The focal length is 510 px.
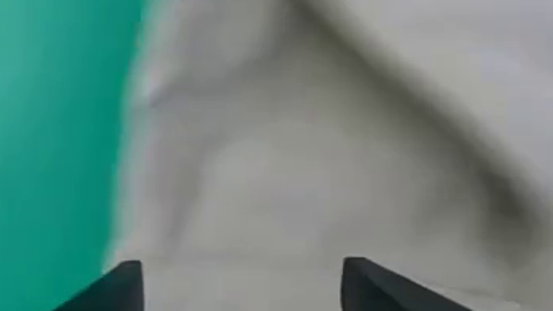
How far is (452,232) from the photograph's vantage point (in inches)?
7.57

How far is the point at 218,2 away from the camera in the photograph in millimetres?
193

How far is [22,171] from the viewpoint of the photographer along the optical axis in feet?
0.748

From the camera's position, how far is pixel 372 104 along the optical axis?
19.5 cm

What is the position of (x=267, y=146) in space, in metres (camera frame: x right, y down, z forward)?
(-0.004, -0.003, 0.200)

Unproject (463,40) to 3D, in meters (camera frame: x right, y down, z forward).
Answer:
(0.059, -0.036, 0.181)

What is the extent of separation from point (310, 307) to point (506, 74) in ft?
0.335

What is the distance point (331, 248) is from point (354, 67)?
0.219ft

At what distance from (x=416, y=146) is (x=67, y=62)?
152mm

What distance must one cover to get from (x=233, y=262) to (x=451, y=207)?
81mm

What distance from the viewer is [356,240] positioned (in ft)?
0.639

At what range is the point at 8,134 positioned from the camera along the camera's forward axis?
22.9 cm

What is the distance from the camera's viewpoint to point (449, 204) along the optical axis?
192mm

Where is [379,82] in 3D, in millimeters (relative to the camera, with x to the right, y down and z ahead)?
(35, -25, 194)

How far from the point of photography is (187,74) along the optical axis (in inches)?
7.78

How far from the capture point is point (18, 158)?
22.9cm

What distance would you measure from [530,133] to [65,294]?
196mm

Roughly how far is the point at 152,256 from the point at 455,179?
117 millimetres
